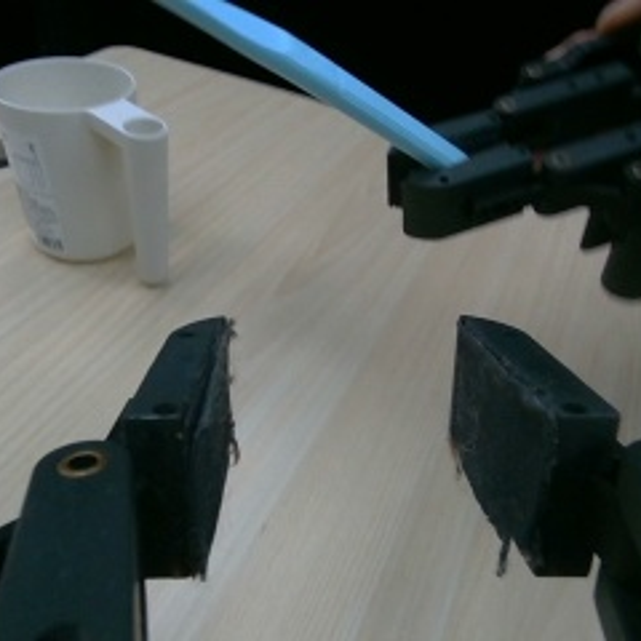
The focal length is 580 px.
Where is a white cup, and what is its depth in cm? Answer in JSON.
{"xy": [81, 137], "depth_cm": 29.1}
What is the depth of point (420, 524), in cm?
25.1
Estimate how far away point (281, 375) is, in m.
0.30
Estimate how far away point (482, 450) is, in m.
0.09
